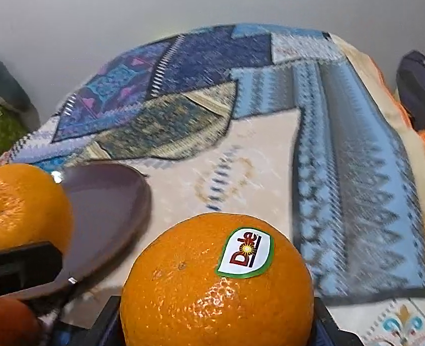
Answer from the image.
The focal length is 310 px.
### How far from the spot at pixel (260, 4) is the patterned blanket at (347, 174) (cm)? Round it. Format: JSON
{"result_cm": 128}

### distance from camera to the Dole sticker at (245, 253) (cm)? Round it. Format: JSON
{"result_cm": 9}

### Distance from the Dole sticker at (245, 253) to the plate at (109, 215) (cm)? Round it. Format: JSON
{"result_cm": 22}

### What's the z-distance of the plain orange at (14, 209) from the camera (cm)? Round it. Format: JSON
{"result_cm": 12}

